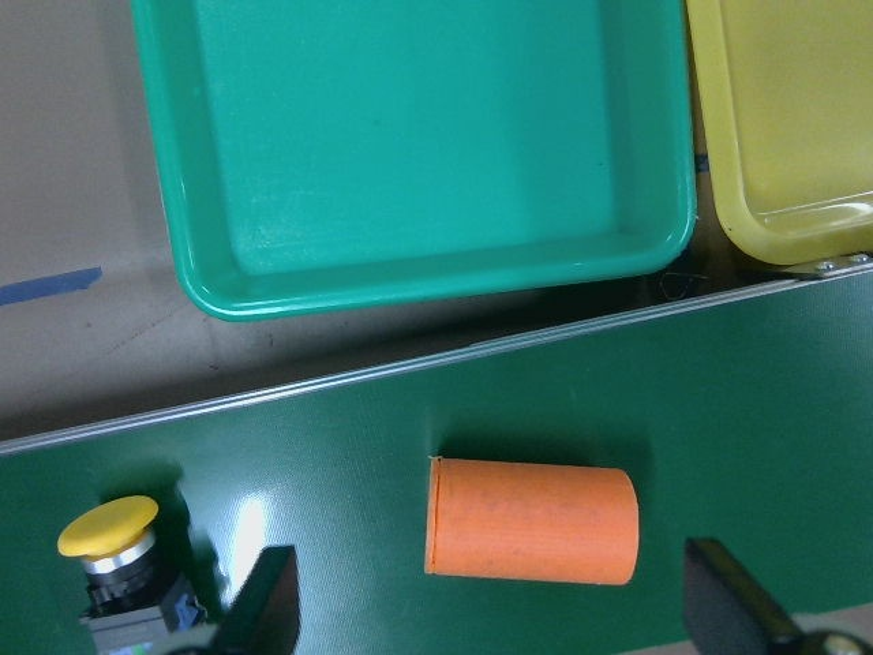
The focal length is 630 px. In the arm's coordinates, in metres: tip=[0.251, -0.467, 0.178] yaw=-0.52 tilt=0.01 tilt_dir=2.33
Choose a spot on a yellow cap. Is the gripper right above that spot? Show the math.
Yellow cap: at (113, 526)
Going straight down, the gripper lands at: (471, 438)
Offset right in the image ≈ -0.147 m
Offset up in the image ≈ -0.029 m
Image right, in the arm's axes = (cos(yaw), sin(yaw)) = (cos(-0.52), sin(-0.52)) = (0.868, -0.497)
Image up, in the arm's axes = (-sin(yaw), cos(yaw)) = (0.497, 0.868)
Move = offset right × image right + offset up × image up = -0.147 × (0.868, -0.497) + (-0.029) × (0.497, 0.868) = (-0.142, 0.048) m
New position = tip + move = (0.251, -0.467) + (-0.142, 0.048) = (0.109, -0.419) m
Length of the move = √((-0.142)² + 0.048²) = 0.150 m
Lined up (within 0.02 m)? 0.150 ≥ 0.02, so no
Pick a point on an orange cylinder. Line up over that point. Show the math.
Orange cylinder: at (516, 521)
Going straight down, the gripper lands at: (471, 438)
Offset right in the image ≈ 0.016 m
Offset up in the image ≈ -0.026 m
Image right, in the arm's axes = (cos(yaw), sin(yaw)) = (cos(-0.52), sin(-0.52)) = (0.868, -0.497)
Image up, in the arm's axes = (-sin(yaw), cos(yaw)) = (0.497, 0.868)
Move = offset right × image right + offset up × image up = 0.016 × (0.868, -0.497) + (-0.026) × (0.497, 0.868) = (0.001, -0.031) m
New position = tip + move = (0.251, -0.467) + (0.001, -0.031) = (0.252, -0.498) m
Length of the move = √(0.001² + (-0.031)²) = 0.031 m
Lined up already (within 0.02 m)? 0.031 ≥ 0.02, so no
